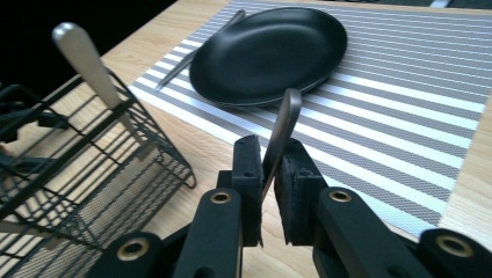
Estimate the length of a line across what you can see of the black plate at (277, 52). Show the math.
Physical size ≈ 20.5 cm
Edge pixels: (192, 81), (344, 32)
Apparent size = √((344 − 192)² + (81 − 32)²) = 160 px
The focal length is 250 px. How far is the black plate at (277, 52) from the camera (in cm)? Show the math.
Depth = focal length × physical size ÷ apparent size = 250 × 20.5 ÷ 160 = 32.0 cm
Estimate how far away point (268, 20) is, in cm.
39.1
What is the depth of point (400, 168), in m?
0.22
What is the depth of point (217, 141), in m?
0.29
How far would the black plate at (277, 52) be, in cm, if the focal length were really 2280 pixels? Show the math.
Depth = focal length × physical size ÷ apparent size = 2280 × 20.5 ÷ 160 = 292.1 cm
